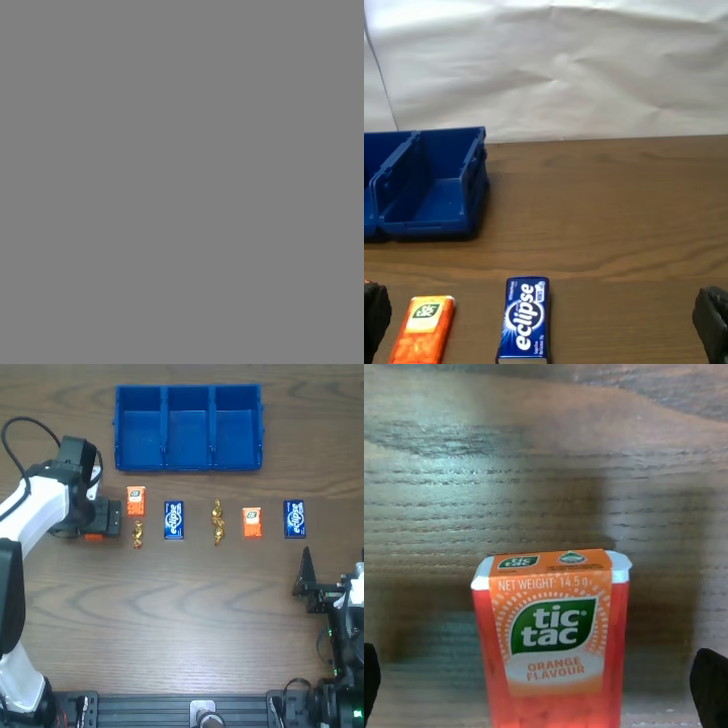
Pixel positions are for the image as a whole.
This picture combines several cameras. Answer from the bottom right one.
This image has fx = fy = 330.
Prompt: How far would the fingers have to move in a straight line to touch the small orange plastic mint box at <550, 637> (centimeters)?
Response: approx 2.1 centimeters

